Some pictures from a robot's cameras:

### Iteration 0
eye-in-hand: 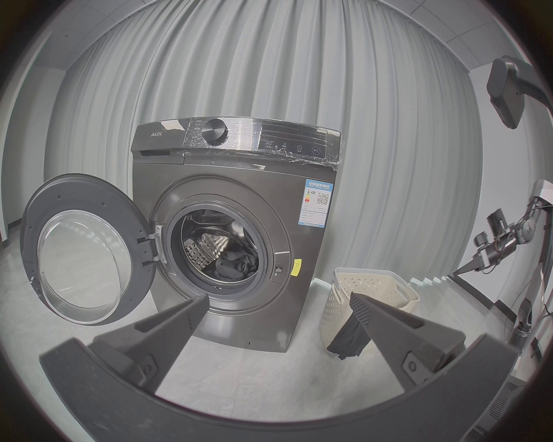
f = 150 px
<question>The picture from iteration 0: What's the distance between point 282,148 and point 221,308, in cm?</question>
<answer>53.2 cm</answer>
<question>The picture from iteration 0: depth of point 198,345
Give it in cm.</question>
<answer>49.5 cm</answer>

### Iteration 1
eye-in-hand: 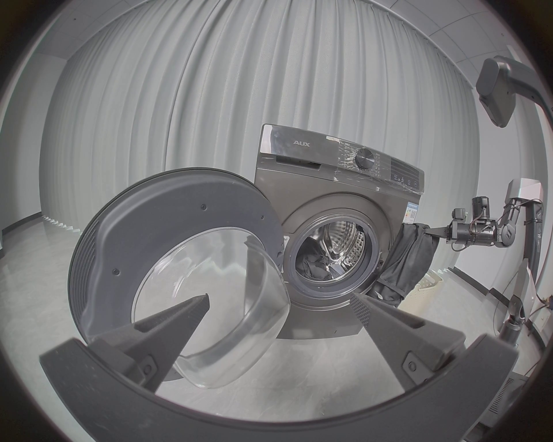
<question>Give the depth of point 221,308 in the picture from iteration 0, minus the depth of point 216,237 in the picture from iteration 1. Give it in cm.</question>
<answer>24.5 cm</answer>

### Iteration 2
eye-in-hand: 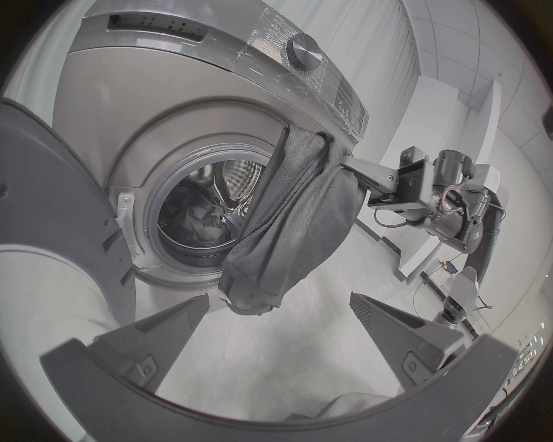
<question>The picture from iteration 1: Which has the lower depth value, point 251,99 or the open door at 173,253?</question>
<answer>the open door at 173,253</answer>
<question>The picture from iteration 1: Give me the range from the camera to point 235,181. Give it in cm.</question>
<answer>22.0 cm</answer>
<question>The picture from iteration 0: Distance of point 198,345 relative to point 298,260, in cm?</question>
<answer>61.3 cm</answer>
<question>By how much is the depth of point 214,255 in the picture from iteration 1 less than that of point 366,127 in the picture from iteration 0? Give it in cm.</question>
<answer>54.6 cm</answer>
